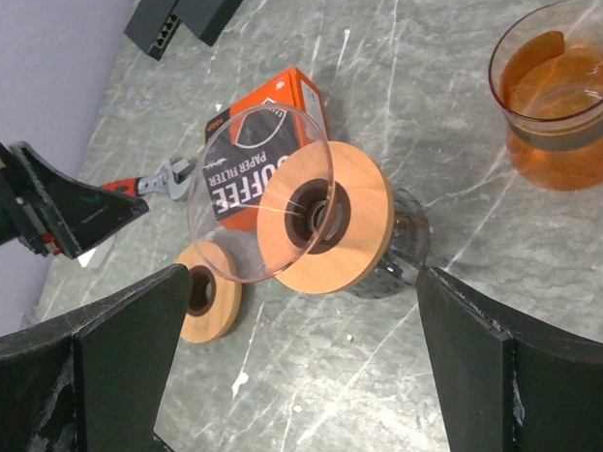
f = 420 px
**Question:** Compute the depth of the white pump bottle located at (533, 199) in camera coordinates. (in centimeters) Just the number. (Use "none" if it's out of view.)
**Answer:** none

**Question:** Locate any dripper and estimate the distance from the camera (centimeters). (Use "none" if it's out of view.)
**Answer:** (342, 234), 31.0 centimetres

